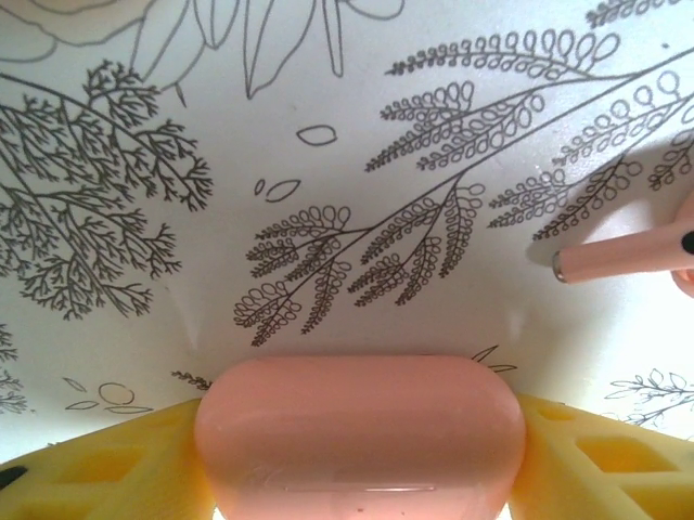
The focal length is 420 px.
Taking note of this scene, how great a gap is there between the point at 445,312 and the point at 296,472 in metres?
0.037

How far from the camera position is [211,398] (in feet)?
0.240

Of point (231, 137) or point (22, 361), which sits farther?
point (22, 361)

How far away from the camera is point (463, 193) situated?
0.065m

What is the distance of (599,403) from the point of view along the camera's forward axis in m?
0.091

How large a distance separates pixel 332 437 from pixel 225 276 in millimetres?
32

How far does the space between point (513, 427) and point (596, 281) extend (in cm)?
2.9

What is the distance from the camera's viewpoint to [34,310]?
3.09 inches

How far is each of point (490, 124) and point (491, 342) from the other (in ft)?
0.139

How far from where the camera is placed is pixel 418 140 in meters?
0.061

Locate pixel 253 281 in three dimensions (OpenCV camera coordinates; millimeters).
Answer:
(-17, 4, 75)

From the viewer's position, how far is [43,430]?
98 millimetres

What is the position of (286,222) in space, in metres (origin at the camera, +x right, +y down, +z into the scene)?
(-0.010, -0.006, 0.068)

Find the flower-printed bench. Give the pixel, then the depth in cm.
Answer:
(326, 163), 6.3 cm

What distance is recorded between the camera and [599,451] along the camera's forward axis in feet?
0.222

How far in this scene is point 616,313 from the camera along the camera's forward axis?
78 millimetres

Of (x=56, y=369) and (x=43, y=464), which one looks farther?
(x=56, y=369)

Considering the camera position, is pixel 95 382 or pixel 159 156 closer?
pixel 159 156
